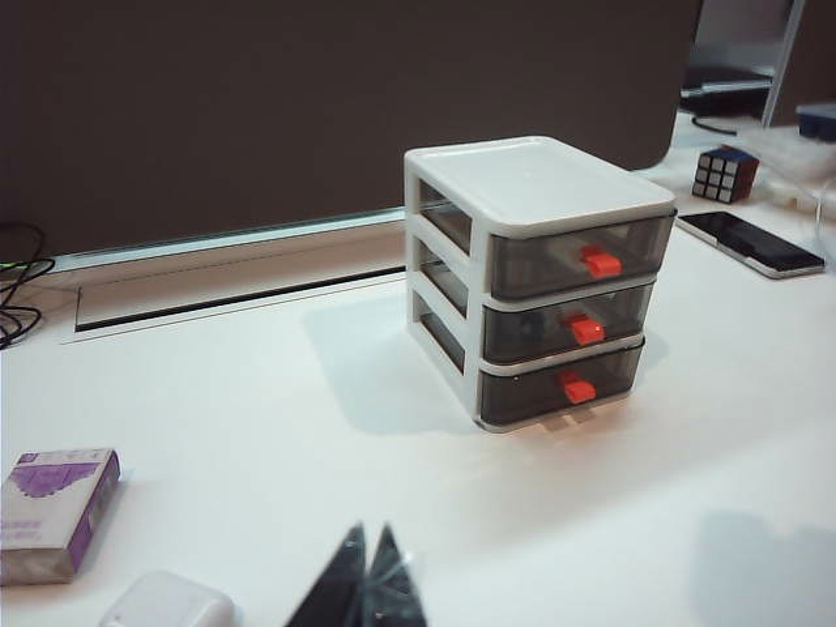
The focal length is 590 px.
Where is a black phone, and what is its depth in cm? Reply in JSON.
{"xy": [759, 248], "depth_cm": 66.3}
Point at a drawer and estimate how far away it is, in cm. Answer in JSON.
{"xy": [524, 397], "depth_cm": 41.2}
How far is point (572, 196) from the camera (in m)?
0.38
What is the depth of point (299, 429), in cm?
42.0
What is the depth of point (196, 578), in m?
0.32
